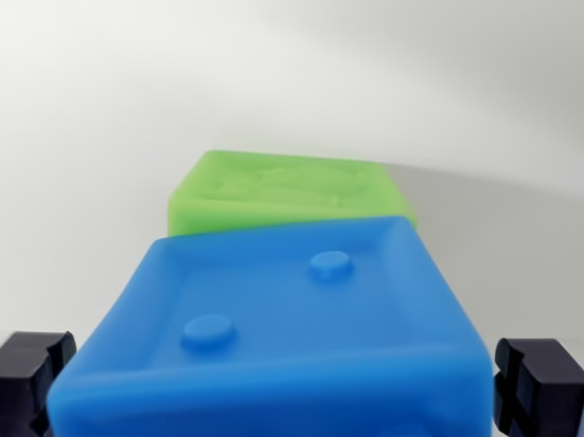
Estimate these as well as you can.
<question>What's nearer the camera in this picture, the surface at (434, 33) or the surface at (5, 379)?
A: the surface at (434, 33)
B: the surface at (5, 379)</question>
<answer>B: the surface at (5, 379)</answer>
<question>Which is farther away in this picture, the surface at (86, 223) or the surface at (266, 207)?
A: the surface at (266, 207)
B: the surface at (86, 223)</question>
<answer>B: the surface at (86, 223)</answer>
